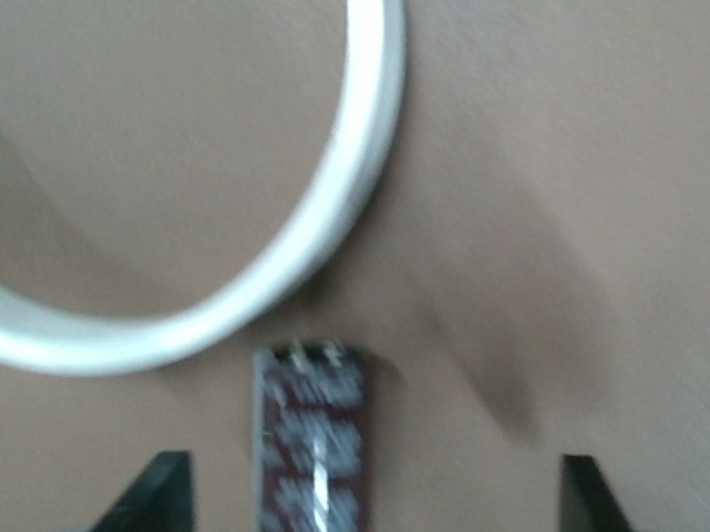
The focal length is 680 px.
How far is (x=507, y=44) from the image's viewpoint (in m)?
0.159

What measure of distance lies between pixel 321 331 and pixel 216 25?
8.4 cm

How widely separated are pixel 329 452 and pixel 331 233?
0.051 meters

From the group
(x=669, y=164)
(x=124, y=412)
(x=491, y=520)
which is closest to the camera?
(x=669, y=164)

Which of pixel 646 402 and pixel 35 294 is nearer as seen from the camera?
pixel 646 402

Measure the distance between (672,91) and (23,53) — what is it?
171 mm

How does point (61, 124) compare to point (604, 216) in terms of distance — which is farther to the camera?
point (61, 124)

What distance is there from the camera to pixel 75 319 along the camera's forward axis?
19.7cm

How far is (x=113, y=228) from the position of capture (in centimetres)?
19.2

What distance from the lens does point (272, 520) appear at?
6.49 inches

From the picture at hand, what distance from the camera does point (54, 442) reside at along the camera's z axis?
206mm

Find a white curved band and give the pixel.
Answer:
(359, 75)

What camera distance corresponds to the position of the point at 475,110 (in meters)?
0.163

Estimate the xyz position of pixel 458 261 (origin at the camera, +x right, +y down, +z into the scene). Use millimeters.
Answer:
(26, -1, 170)

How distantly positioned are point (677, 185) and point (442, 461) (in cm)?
9.2

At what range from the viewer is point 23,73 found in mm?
192

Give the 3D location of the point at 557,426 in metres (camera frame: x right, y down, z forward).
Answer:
(0.052, 0.041, 0.169)

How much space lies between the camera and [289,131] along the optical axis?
17.6 centimetres
